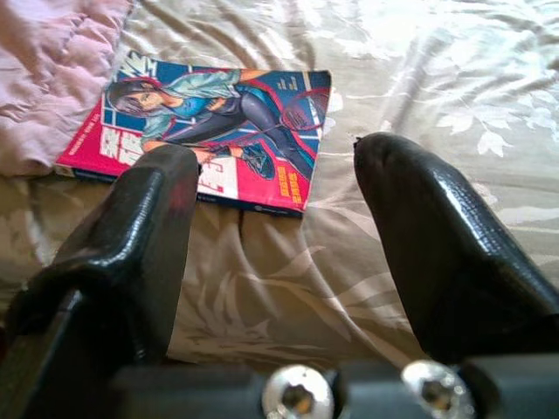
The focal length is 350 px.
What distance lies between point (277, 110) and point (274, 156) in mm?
54

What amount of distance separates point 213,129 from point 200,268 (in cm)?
12.4

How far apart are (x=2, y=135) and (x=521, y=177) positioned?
43.3 cm

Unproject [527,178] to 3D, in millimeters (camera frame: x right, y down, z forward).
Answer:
(213, -25, 292)

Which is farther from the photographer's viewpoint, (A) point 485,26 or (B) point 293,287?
(A) point 485,26

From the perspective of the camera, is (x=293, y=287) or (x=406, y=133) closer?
(x=293, y=287)

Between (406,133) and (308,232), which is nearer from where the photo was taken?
(308,232)

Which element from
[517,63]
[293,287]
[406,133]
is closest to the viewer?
[293,287]

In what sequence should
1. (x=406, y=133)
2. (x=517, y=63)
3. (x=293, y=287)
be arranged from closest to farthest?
1. (x=293, y=287)
2. (x=406, y=133)
3. (x=517, y=63)

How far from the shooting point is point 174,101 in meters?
0.33

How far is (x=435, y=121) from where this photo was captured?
329 mm

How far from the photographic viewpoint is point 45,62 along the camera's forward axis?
0.33 meters

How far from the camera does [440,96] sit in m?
0.35

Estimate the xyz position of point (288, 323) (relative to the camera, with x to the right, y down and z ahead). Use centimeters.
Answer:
(1.0, 9.1, 27.4)

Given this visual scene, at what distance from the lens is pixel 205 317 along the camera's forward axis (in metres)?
0.29

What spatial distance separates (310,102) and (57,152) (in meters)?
0.22

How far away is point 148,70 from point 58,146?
0.12 metres

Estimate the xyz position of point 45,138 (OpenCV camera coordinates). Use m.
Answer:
(-0.192, -0.058, 0.289)

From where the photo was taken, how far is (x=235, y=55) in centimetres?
38.6

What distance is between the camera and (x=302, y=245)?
0.873 feet

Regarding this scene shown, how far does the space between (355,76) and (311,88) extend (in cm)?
6.6

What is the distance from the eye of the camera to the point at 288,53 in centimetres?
38.6

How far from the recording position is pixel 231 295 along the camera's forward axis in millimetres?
273
